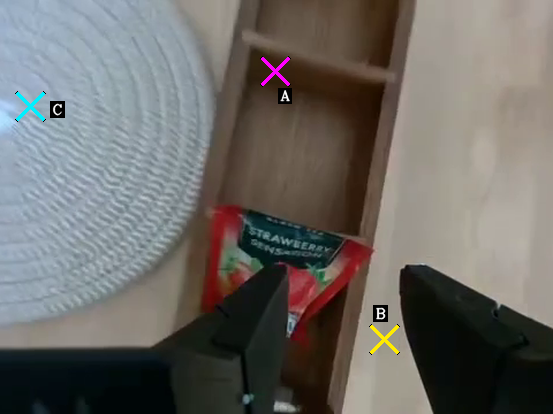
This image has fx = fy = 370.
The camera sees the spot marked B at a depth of 20.4 centimeters.
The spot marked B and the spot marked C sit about 21.5 centimeters from each other.
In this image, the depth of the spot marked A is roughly 17.7 centimeters.
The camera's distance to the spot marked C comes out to 18.4 centimeters.
